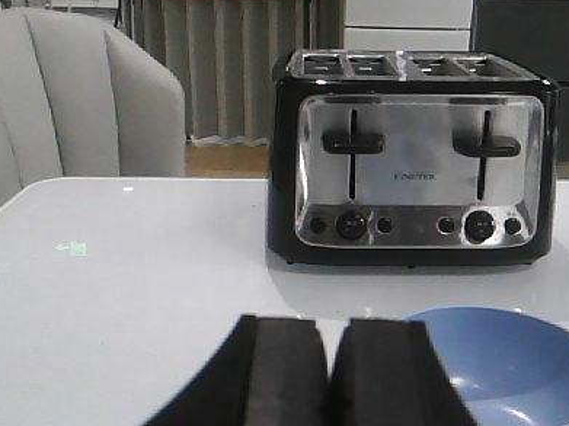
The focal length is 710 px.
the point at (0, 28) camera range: 149.1 centimetres.
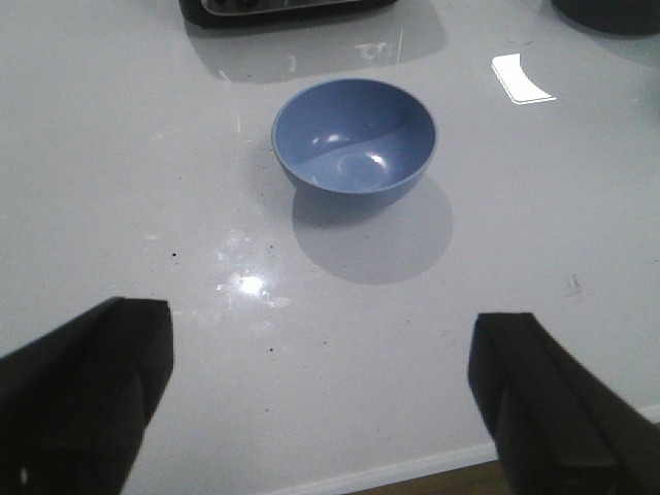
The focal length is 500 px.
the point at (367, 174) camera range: 45.5 centimetres.
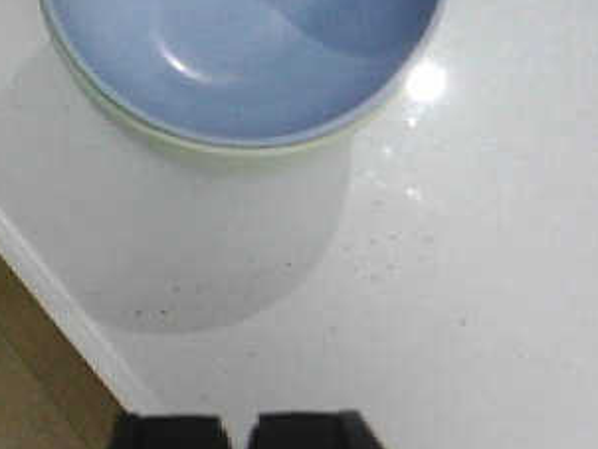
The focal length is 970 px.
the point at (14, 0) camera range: 37.7 centimetres.
